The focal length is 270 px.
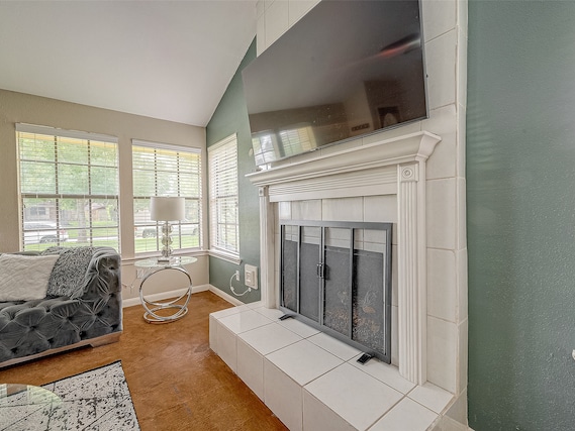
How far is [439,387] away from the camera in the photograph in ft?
4.24

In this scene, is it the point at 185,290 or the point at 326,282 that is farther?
the point at 185,290

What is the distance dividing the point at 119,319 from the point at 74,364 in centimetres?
42

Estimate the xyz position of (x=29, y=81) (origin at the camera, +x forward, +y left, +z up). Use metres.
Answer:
(2.43, 2.49, 1.30)

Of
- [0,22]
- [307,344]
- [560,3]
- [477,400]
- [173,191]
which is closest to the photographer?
[560,3]

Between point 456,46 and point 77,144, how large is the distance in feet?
11.4

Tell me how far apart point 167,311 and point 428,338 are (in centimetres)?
266

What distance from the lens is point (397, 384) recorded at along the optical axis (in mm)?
1314

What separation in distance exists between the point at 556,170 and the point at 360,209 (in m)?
0.83

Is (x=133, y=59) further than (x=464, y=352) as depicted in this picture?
Yes

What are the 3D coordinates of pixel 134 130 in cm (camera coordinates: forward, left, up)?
(314, 186, 103)

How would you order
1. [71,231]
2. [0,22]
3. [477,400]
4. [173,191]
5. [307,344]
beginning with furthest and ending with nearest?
1. [173,191]
2. [71,231]
3. [0,22]
4. [307,344]
5. [477,400]

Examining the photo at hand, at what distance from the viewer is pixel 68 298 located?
211cm

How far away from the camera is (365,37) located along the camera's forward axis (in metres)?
1.32

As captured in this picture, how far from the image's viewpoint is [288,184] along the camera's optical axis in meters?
2.06

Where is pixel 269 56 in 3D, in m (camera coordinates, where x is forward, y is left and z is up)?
(1.84, 0.13, 1.11)

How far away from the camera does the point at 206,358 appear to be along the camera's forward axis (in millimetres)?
2005

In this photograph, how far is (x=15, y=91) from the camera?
2481 millimetres

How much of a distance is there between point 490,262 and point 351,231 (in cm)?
68

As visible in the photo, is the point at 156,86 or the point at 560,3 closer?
the point at 560,3

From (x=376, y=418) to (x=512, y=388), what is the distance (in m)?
0.61

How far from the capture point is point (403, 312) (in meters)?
1.35

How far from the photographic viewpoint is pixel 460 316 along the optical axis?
125cm
